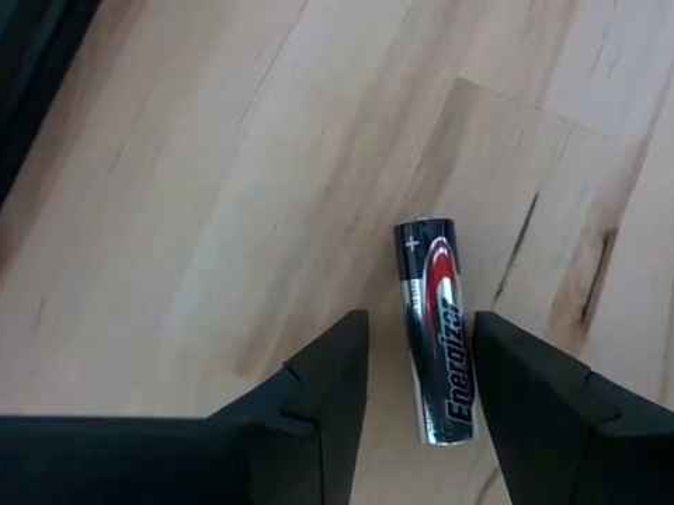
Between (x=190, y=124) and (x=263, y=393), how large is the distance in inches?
3.14

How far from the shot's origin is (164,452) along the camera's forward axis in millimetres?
37

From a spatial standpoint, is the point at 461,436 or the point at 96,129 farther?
the point at 96,129

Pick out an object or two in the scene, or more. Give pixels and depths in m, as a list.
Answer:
- Energizer battery [435,330]: 0.097 m

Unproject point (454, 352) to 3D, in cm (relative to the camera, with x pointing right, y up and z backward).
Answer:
(2.6, -2.2, -9.7)

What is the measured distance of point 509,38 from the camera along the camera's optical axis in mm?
112

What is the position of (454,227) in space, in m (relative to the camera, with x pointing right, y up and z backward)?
(0.027, 0.006, -0.102)

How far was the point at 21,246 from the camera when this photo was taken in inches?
4.84

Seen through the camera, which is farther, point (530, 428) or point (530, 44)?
point (530, 44)

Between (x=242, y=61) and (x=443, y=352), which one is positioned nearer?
(x=443, y=352)

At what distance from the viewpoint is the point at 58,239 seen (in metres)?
0.122

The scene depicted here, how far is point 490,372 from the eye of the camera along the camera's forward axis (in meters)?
0.088

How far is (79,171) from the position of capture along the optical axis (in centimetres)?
12.3

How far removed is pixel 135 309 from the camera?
0.387 ft

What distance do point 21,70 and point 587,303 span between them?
5.90 inches

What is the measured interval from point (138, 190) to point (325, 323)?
0.058 m

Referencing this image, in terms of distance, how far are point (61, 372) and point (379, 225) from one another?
8.7 centimetres

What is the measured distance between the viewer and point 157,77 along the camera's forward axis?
0.123 metres
